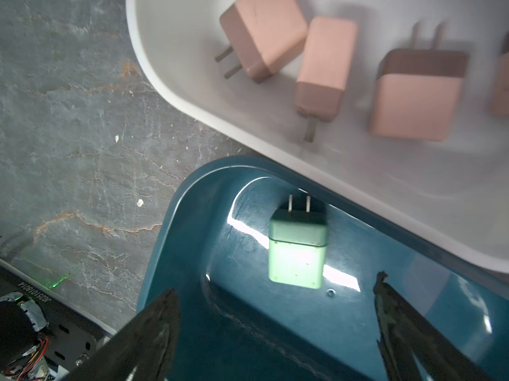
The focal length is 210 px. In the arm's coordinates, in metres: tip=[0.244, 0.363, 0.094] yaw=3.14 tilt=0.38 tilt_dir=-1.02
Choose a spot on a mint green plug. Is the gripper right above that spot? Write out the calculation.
Mint green plug: at (297, 228)
Spot straight below the gripper: (294, 249)
Error right in the image ≈ 0.002 m
Error up in the image ≈ 0.015 m
Image right, in the arm's axes = (cos(yaw), sin(yaw)) = (cos(3.14), sin(3.14)) = (-1.000, 0.002)
Image up, in the arm's axes = (-sin(yaw), cos(yaw)) = (-0.002, -1.000)
Move = error right × image right + error up × image up = 0.002 × (-1.000, 0.002) + 0.015 × (-0.002, -1.000) = (-0.002, -0.015) m
Target = tip + move = (0.244, 0.363) + (-0.002, -0.015) = (0.242, 0.348) m
Distance to move = √((-0.002)² + (-0.015)²) = 0.015 m
Lined up (within 0.02 m)? 0.015 < 0.02, so yes
